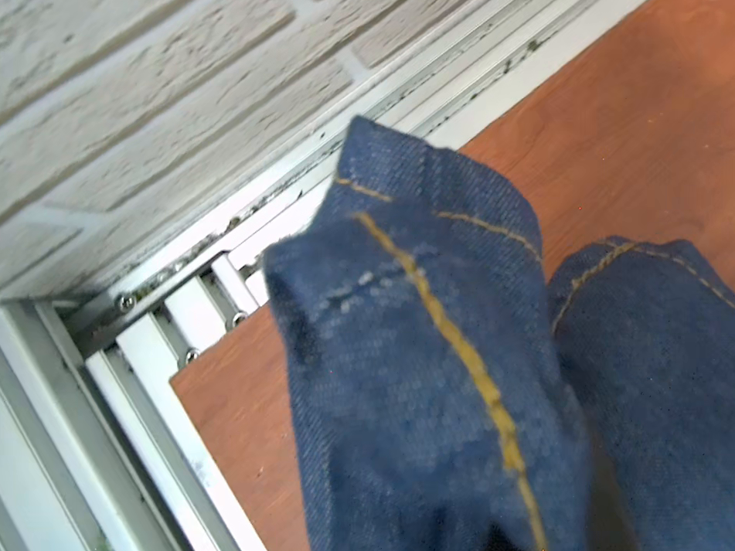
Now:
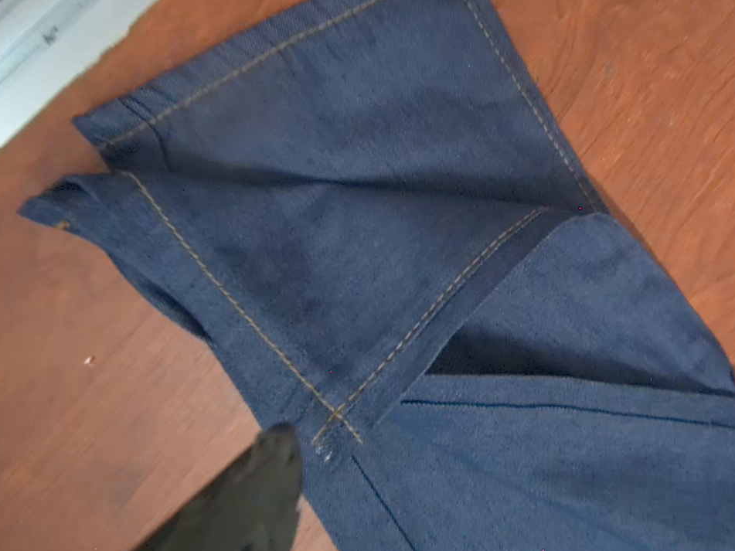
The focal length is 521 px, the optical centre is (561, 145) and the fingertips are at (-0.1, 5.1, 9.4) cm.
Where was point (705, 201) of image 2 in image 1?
out of view
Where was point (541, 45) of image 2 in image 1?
[731, 204]
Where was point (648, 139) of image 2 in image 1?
out of view
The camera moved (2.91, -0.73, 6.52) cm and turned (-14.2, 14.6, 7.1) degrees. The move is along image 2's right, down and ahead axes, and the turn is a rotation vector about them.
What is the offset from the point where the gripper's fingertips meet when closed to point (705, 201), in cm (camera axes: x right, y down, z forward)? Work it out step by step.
Same point in image 1: out of view, so can't triangulate
Depth ≈ 27.8 cm
Right of the camera ≈ 7.7 cm
Down from the camera ≈ 2.8 cm
Offset = (right, down, depth) - fingertips = (7.7, 2.8, 27.8) - (-0.1, 5.1, 9.4) = (7.8, -2.3, 18.4) cm
Between the fingers? no
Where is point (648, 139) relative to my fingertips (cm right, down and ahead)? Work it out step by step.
Same point in image 1: out of view, so can't triangulate
Depth ≈ 26.8 cm
Right of the camera = (x - centre x) × depth / focal length = (648 - 561) × 26.8 / 521 = 4.5 cm
Down from the camera = (y - centre y) × depth / focal length = (139 - 145) × 26.8 / 521 = -0.3 cm
Offset = (right, down, depth) - fingertips = (4.5, -0.3, 26.8) - (-0.1, 5.1, 9.4) = (4.6, -5.4, 17.4) cm
Between the fingers? no
